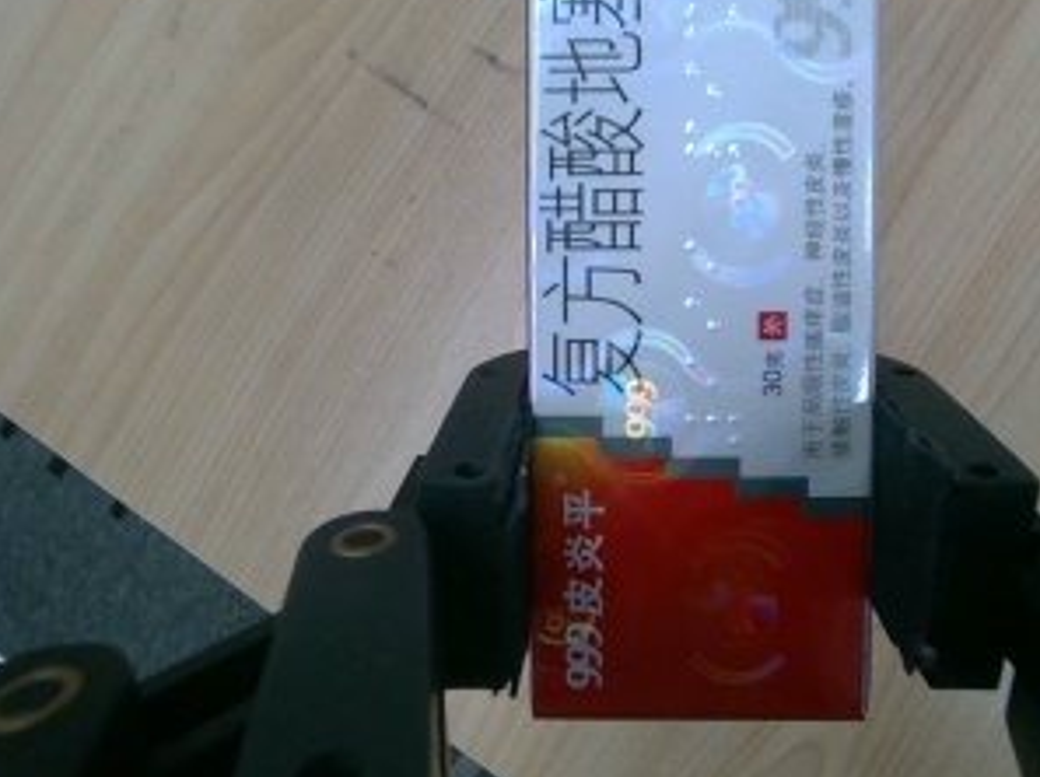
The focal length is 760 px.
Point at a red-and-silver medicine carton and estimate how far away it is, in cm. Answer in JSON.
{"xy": [705, 43], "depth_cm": 7.5}
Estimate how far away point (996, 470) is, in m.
0.068
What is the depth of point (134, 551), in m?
1.035
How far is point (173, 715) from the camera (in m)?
0.061
